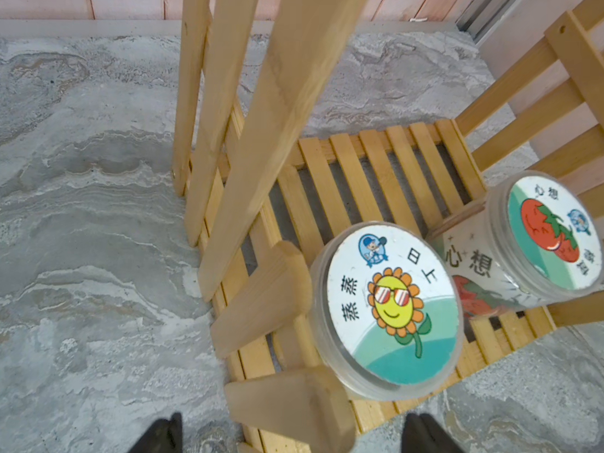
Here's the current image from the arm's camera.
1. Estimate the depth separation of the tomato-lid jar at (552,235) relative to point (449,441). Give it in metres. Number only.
0.155
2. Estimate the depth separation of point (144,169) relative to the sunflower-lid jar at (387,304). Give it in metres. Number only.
0.095
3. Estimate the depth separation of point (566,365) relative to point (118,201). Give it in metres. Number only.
0.089
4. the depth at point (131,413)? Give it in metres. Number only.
0.220
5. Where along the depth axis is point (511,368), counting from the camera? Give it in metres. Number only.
0.327
